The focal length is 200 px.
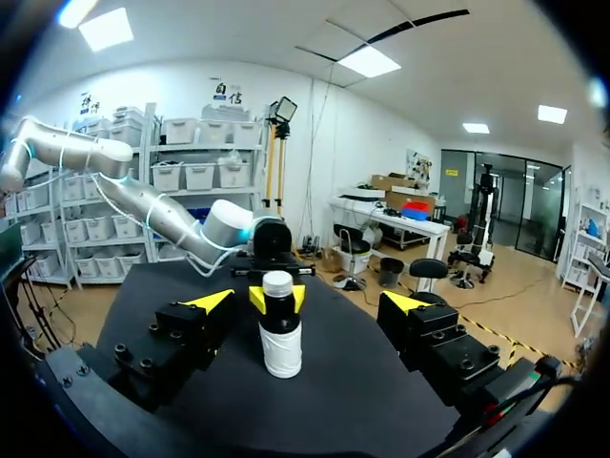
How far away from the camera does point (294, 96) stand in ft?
7.06

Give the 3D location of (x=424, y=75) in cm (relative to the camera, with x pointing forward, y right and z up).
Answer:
(165.1, 142.7, 190.7)

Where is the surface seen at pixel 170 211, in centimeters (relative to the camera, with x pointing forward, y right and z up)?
(38.8, -33.0, 4.0)

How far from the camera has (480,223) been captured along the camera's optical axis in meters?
2.00

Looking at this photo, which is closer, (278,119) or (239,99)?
(278,119)

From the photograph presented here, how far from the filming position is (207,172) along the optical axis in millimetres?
1477

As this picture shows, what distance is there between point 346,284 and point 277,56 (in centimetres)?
269.3

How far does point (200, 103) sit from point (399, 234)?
10.865ft

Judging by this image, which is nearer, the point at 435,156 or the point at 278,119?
the point at 278,119

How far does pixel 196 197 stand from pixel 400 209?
2665mm

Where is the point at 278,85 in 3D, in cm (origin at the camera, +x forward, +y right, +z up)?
(200.7, -39.2, 177.0)

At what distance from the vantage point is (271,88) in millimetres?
1976

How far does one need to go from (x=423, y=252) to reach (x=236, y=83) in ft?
11.92

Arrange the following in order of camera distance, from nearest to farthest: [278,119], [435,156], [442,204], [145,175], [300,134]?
1. [145,175]
2. [278,119]
3. [300,134]
4. [442,204]
5. [435,156]

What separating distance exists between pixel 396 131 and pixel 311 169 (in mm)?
2017

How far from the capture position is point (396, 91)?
2.28 metres

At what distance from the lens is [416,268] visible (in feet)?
4.02

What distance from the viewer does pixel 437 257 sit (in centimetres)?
170.1

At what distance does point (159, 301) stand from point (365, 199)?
7.211ft

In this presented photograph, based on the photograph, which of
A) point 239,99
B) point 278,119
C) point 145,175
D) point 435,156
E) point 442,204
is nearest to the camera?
point 145,175

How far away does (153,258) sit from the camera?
1.48 m

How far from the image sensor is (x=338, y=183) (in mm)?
2836

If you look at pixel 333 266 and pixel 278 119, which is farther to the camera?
pixel 333 266
